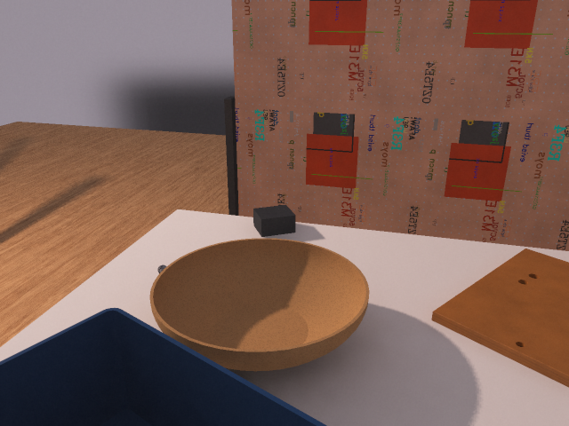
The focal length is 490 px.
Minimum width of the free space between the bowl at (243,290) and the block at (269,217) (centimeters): 10.5cm
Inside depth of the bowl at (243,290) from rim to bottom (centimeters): 4.5cm
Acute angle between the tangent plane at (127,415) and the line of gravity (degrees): 90 degrees
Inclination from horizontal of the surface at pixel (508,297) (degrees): 0 degrees
